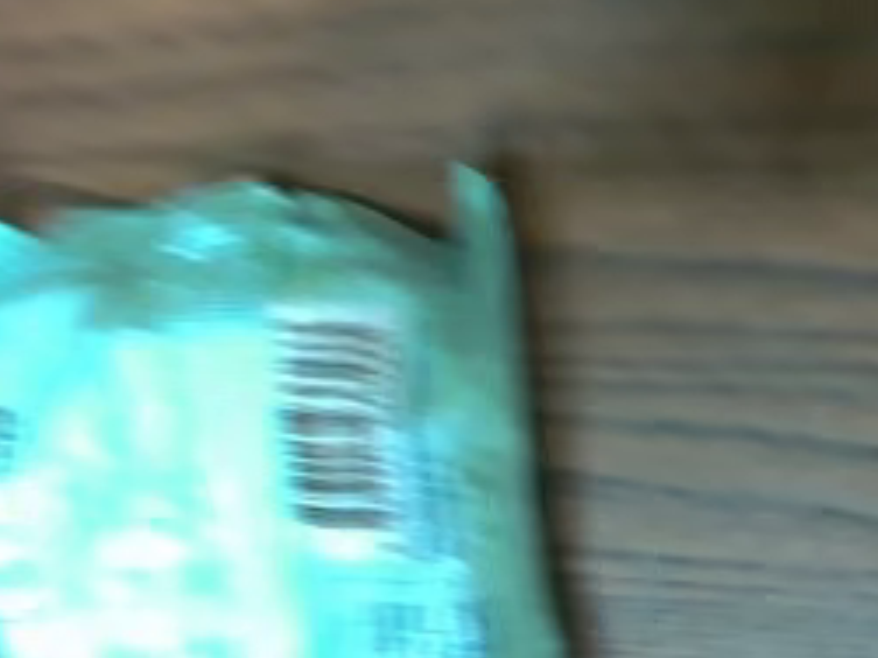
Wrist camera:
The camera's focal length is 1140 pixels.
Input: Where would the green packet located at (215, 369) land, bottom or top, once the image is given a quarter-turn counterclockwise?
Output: Bottom.
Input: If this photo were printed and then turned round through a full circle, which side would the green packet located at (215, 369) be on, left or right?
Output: Left.
